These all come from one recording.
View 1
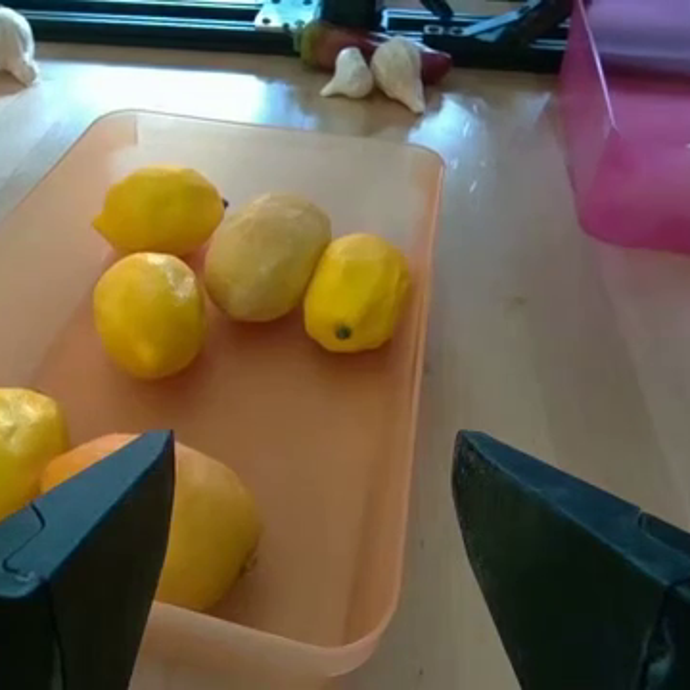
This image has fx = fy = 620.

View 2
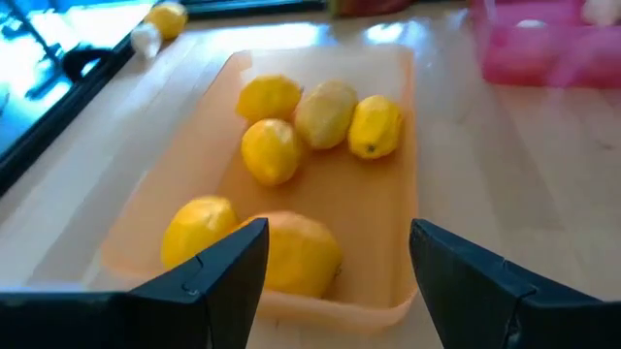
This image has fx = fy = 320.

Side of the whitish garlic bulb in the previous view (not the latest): left.
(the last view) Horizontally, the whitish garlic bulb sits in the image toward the left.
